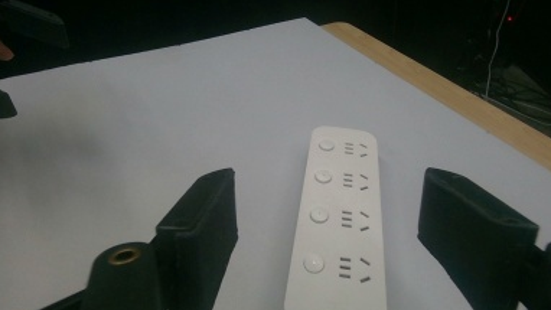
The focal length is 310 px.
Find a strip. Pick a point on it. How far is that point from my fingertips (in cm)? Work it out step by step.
Where the fingertips would meet: pixel (318, 188), depth ~ 11.2 cm
Strip: pixel (341, 241), depth ~ 23.6 cm
Forward = object depth - fingertip depth = 23.6 - 11.2 = 12.4 cm
Right of the fingertips ~ 2.7 cm
Down from the fingertips ~ 4.7 cm
Distance = sqrt(forward**2 + right**2 + down**2) = sqrt(12.4**2 + 2.7**2 + 4.7**2) = 13.5 cm
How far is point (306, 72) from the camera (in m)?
0.472
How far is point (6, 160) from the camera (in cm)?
31.2
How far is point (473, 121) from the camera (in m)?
0.425
